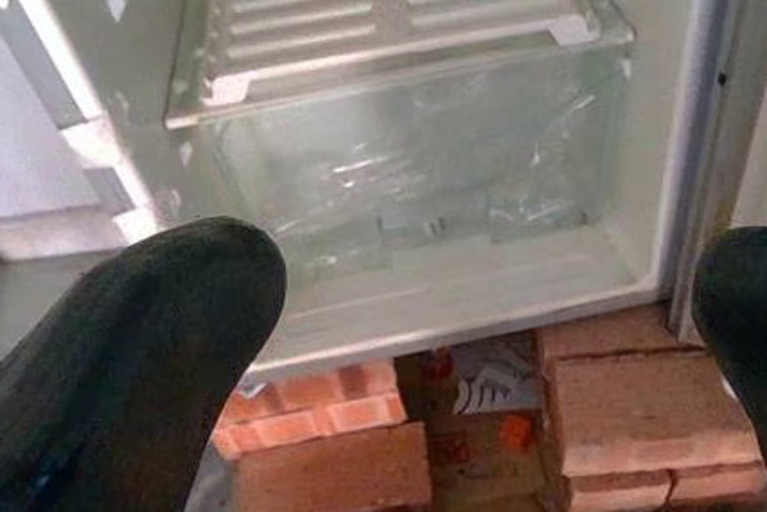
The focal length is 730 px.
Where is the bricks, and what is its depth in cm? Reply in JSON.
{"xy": [340, 459], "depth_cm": 77.5}
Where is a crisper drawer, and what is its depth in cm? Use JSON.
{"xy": [392, 128], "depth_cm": 62.3}
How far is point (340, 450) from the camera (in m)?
0.782
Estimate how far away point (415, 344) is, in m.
0.679
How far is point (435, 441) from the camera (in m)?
0.838
